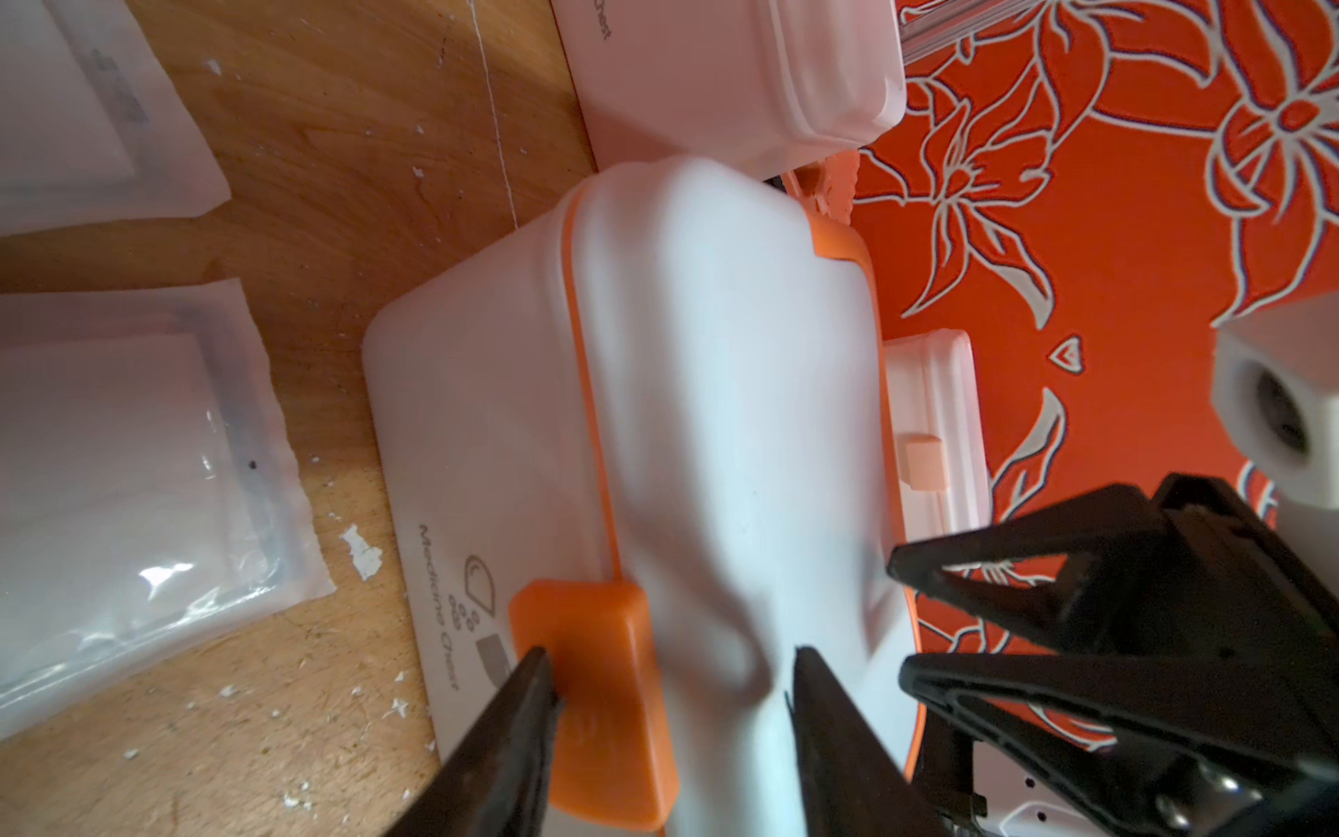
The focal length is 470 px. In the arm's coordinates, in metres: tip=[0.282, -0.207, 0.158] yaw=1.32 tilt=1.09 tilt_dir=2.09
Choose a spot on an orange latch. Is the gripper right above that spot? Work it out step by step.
Orange latch: at (586, 689)
Where the gripper would land: (677, 670)
Gap right in the picture ≈ -0.010 m
Gap up in the picture ≈ -0.004 m
Picture right, in the arm's axes = (cos(yaw), sin(yaw)) = (cos(1.32), sin(1.32)) = (0.248, 0.969)
Picture up, in the arm's axes = (-sin(yaw), cos(yaw)) = (-0.969, 0.248)
Move = gap right * picture right + gap up * picture up = -0.010 * (0.248, 0.969) + (-0.004) * (-0.969, 0.248) = (0.001, -0.011) m
Goal = tip + move = (0.282, -0.207) + (0.001, -0.011) = (0.283, -0.218) m
Distance to move = sqrt(0.001^2 + (-0.011)^2) = 0.011 m
Lined up (within 0.02 m)? 0.011 < 0.02, so yes
